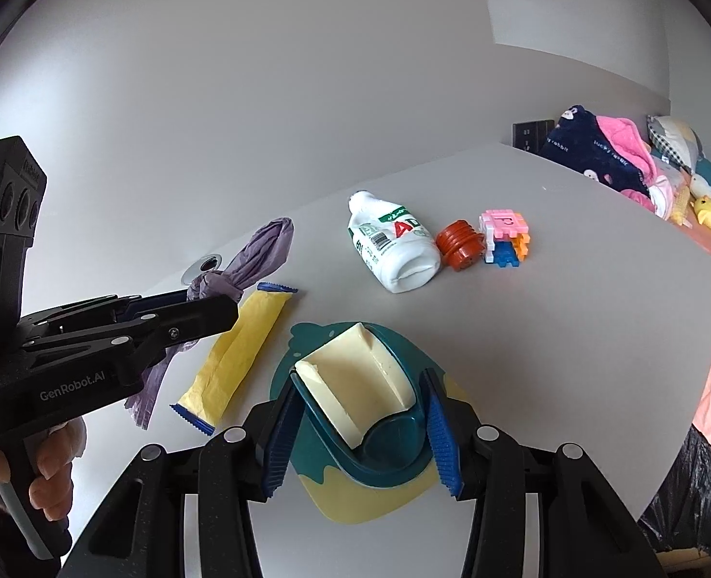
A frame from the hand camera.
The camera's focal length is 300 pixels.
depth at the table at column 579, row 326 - 18 centimetres
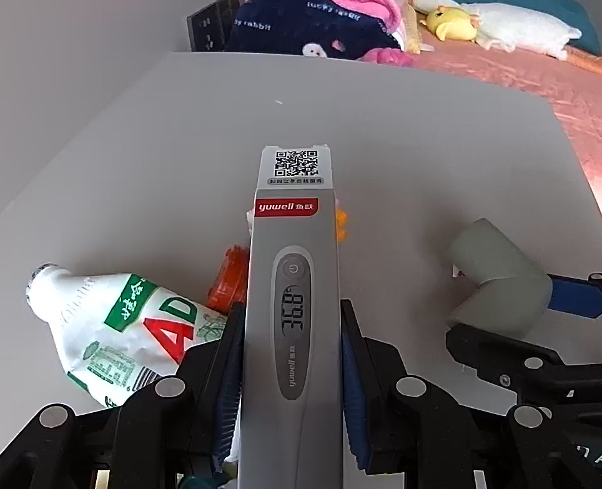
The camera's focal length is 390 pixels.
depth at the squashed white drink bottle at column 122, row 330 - 16 centimetres
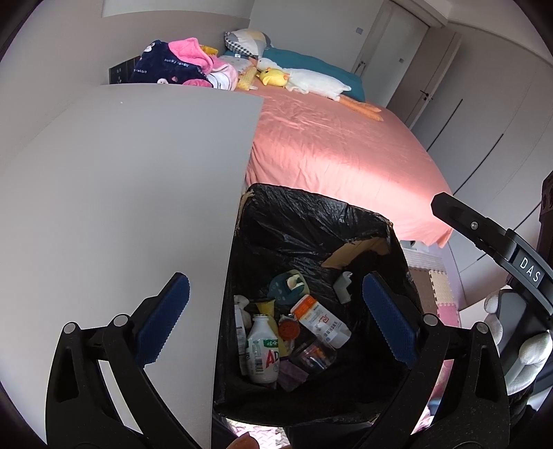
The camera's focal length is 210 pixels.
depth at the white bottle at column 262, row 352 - 34 centimetres
